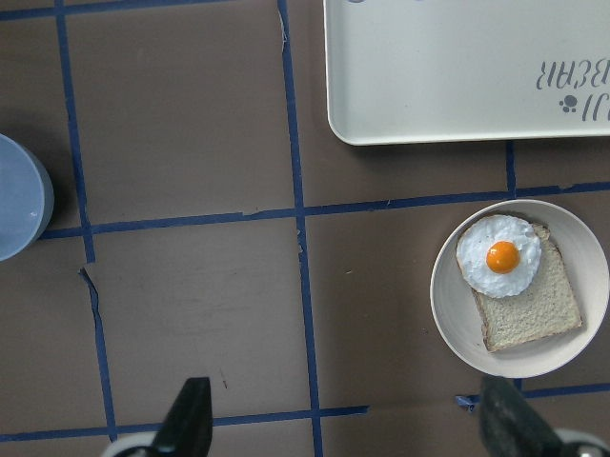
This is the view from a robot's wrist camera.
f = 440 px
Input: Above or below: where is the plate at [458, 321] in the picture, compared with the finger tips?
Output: In the picture, the plate at [458, 321] is above the finger tips.
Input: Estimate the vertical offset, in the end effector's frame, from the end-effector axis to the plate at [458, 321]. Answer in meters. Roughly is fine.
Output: The gripper's vertical error to the plate at [458, 321], expressed in its own frame, is 0.08 meters down.
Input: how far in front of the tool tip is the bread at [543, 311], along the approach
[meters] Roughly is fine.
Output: Roughly 0.33 meters ahead of the tips.
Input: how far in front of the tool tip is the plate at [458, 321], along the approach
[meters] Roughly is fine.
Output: Roughly 0.33 meters ahead of the tips.
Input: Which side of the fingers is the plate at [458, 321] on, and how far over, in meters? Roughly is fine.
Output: Approximately 0.16 meters to the right.
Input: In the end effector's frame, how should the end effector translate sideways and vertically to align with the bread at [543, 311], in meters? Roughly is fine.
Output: It's 0.25 meters to the right and 0.07 meters down.
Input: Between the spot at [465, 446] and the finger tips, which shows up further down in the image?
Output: The spot at [465, 446] is further down in the image.
